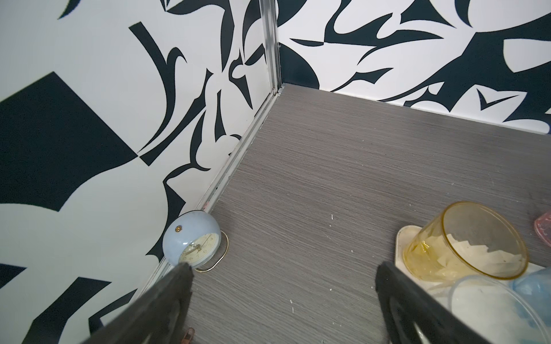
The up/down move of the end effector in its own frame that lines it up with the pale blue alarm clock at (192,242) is 14 centimetres down.
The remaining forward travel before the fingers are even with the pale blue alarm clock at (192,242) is 15 centimetres.
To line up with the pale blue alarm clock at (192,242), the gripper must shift left.
